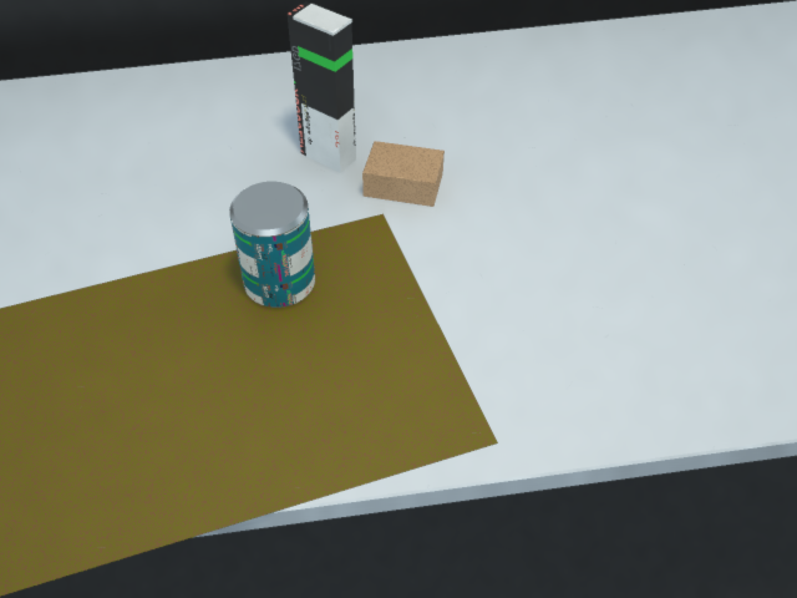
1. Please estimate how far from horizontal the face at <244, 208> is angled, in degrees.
0 degrees.
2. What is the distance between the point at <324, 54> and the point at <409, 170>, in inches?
6.1 inches.
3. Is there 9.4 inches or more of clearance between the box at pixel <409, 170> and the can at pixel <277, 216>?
No.
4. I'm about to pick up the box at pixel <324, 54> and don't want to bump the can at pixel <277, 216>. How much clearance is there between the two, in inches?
5.6 inches.
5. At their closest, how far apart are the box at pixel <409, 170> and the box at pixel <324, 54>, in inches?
0.9 inches.
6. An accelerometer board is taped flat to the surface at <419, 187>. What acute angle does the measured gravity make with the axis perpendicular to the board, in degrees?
89 degrees.
